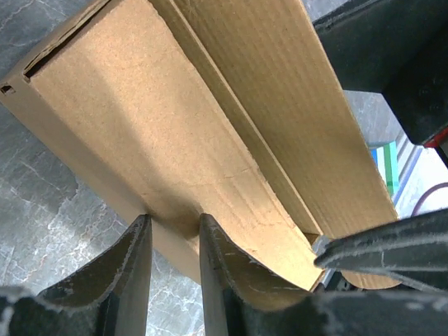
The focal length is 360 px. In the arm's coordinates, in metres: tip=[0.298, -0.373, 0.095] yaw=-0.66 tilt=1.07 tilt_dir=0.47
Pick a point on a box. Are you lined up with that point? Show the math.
Box: at (176, 92)
Where the gripper would land, going straight down: (174, 221)
Gap right in the image ≈ -0.012 m
Gap up in the image ≈ 0.048 m
Image right, in the arm's axes = (cos(yaw), sin(yaw)) = (cos(-0.66), sin(-0.66)) = (0.790, -0.613)
Image up, in the arm's axes = (-sin(yaw), cos(yaw)) = (0.613, 0.790)
Move = gap right * image right + gap up * image up = -0.012 * (0.790, -0.613) + 0.048 * (0.613, 0.790) = (0.020, 0.045) m
New position = tip + move = (0.298, -0.373) + (0.020, 0.045) = (0.318, -0.328) m
Length of the move = sqrt(0.020^2 + 0.045^2) = 0.049 m
Lined up (within 0.02 m)? 0.049 >= 0.02, so no
